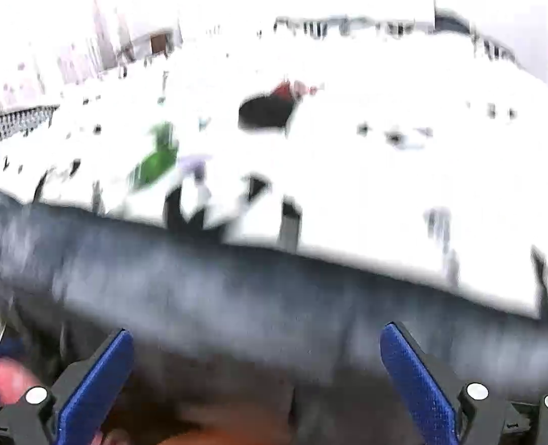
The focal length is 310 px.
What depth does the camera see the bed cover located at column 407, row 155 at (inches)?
9.1 in
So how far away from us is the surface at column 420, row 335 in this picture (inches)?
5.5 in
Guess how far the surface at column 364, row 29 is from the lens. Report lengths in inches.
31.1 in
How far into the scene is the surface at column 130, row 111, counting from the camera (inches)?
20.6 in
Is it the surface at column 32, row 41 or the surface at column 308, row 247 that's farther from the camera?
The surface at column 32, row 41
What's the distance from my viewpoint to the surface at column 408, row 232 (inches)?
6.7 in
